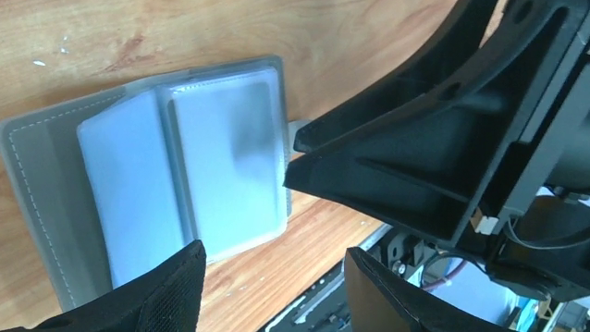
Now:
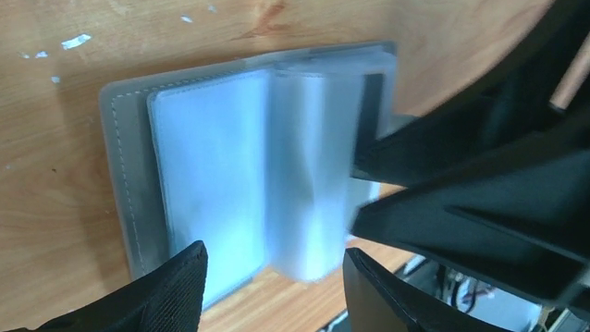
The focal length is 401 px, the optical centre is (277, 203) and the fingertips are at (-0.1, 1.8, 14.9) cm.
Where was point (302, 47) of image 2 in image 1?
[175, 71]
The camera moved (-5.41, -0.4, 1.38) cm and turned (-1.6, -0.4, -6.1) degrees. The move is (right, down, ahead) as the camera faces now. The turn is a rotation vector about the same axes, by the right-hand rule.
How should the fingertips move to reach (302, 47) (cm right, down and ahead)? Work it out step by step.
In image 1: (175, 71)
Lens distortion: small
Corrected for the turn = (175, 71) rotated by (1.6, 0.4, 6.1) degrees = (192, 49)
Shift in x = 192 − 302 = -110 px
Pixels from centre = 192 − 277 = -85 px
Depth = (focal length × move right − pixels from centre × move ahead) ÷ shift = (401 × (-5.41) − (-85) × 1.38) ÷ (-110) = (-2169.41 − (-117.3)) ÷ (-110) = -2052.11 ÷ (-110) = 18.7 cm
Right of the camera = (x − centre x) × depth ÷ focal length = (302 − 277) × 18.7 ÷ 401 = 1.2 cm
Down from the camera = (y − centre y) × depth ÷ focal length = (47 − 203) × 18.7 ÷ 401 = -7.3 cm
From the fingertips = (right, down, depth) − fingertips = (1.2, -7.3, 18.7) − (-0.1, 1.8, 14.9) = (1.3, -9.1, 3.8) cm
Would the fingertips close on that exact spot? no
